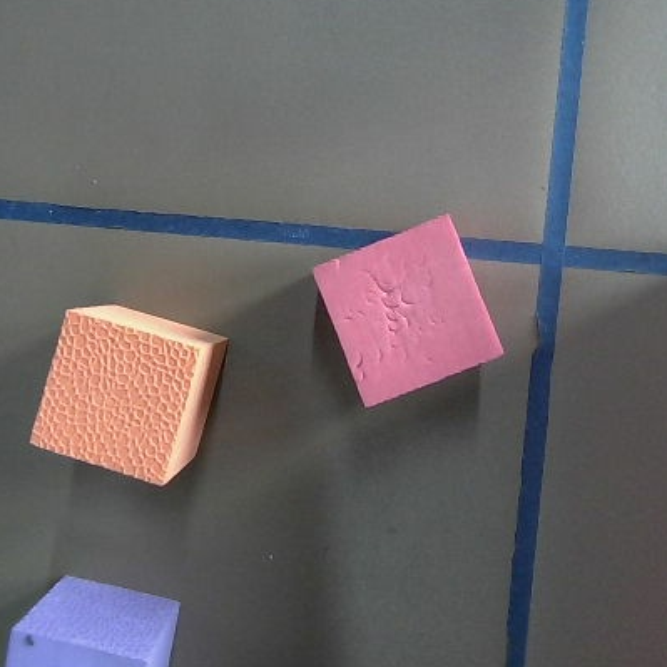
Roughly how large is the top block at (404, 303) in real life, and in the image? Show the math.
Real size ~ 6.1 cm
Opposite edges: (380, 241), (435, 381)
Size in pixels = sqrt((435 - 380)**2 + (381 - 241)**2) = 150 px
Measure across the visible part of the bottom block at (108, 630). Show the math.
Real size ~ 7.3 cm
Opposite edges: (12, 630), (174, 630)
Size in pixels = 174 - 12 = 162 px
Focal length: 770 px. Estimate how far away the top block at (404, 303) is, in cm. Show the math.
Depth = focal length * real size / size in pixels = 770 * 6.1 / 150 = 31.3 cm
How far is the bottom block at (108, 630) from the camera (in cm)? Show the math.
Depth = focal length * real size / size in pixels = 770 * 7.3 / 162 = 34.7 cm
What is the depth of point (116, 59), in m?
0.383
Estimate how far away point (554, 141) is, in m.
0.362
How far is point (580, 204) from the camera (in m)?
0.361
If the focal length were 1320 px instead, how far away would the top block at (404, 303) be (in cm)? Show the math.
Depth = focal length * real size / size in pixels = 1320 * 6.1 / 150 = 53.7 cm
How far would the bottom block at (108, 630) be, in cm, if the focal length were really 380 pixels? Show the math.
Depth = focal length * real size / size in pixels = 380 * 7.3 / 162 = 17.1 cm
